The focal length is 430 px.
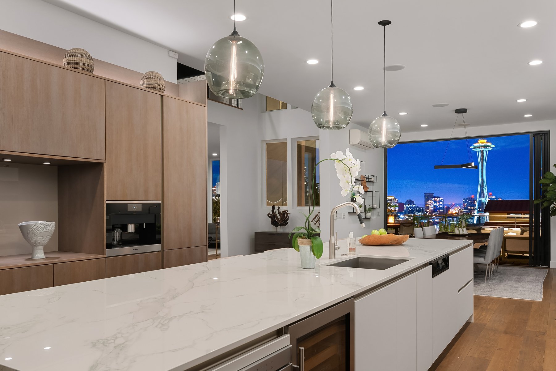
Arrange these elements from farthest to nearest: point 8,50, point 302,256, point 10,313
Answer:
point 8,50
point 302,256
point 10,313

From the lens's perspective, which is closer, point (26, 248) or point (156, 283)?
point (156, 283)

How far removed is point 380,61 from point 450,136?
479cm

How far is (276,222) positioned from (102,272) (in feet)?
16.3

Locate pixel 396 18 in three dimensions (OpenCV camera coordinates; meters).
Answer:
(0.96, -1.36, 3.45)

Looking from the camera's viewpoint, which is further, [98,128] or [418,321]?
[98,128]

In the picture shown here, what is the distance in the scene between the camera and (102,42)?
146 inches

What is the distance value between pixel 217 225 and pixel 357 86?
17.9 ft

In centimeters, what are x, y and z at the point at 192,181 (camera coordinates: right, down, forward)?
(-80, -3, 400)

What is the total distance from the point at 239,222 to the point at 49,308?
650 cm

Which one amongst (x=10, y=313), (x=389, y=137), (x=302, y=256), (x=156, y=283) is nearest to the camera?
(x=10, y=313)

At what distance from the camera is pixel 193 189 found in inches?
158

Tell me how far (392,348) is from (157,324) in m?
1.34

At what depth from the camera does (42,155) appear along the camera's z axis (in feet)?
9.30

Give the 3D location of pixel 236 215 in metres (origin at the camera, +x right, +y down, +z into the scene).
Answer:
(-0.77, 0.55, 7.86)

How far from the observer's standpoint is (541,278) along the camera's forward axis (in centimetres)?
664

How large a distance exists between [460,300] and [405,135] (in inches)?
231

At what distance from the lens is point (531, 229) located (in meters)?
8.03

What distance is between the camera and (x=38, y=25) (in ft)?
10.7

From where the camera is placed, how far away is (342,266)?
8.13 feet

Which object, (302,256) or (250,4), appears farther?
(250,4)

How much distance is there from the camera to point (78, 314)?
1.36m

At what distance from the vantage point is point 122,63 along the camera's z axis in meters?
3.88
